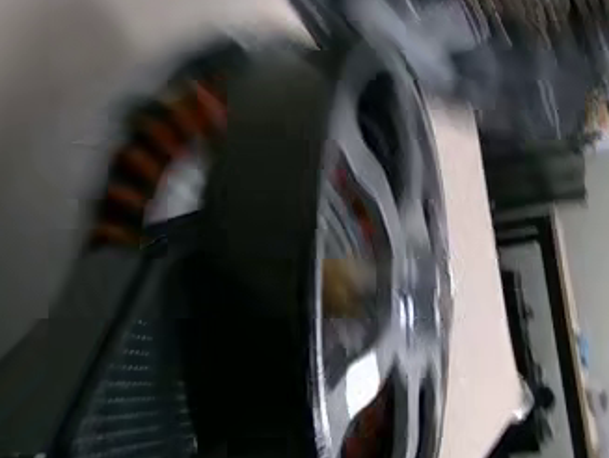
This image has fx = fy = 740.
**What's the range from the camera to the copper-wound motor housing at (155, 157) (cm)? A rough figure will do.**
about 11 centimetres

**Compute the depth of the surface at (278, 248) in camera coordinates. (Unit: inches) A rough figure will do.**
about 3 inches

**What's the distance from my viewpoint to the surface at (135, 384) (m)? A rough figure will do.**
about 0.07 metres

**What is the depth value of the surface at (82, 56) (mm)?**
about 129 millimetres

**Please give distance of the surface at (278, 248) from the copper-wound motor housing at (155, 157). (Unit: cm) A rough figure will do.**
about 4 centimetres

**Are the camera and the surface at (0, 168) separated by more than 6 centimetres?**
yes

